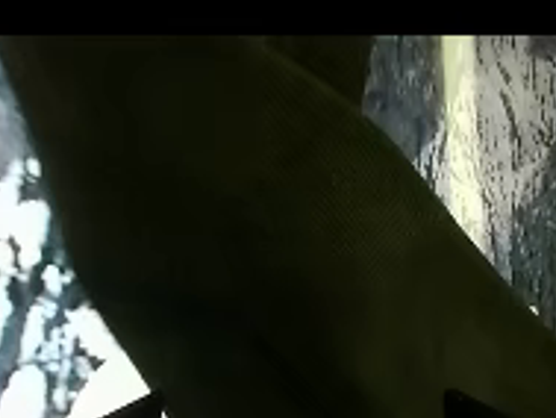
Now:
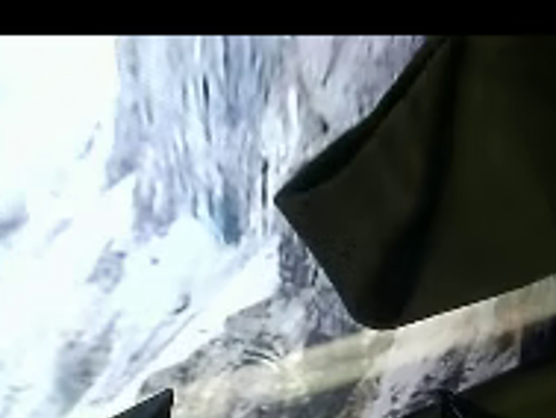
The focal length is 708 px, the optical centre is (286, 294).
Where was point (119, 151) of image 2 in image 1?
out of view
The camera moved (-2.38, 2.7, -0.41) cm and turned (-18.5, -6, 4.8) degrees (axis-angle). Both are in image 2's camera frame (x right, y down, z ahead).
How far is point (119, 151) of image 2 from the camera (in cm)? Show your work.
Match in image 1: out of view, so can't triangulate
Estimated depth ~ 22.7 cm
